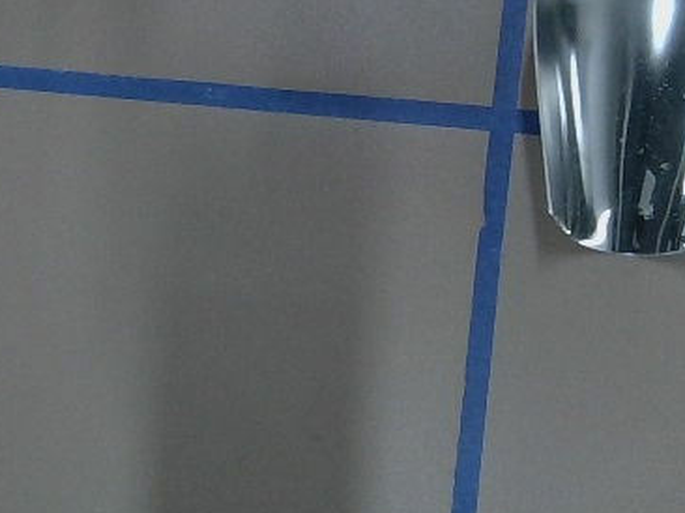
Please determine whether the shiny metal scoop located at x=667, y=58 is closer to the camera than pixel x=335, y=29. Yes
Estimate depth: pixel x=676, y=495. 35.0 centimetres
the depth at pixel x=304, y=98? 36.1 centimetres
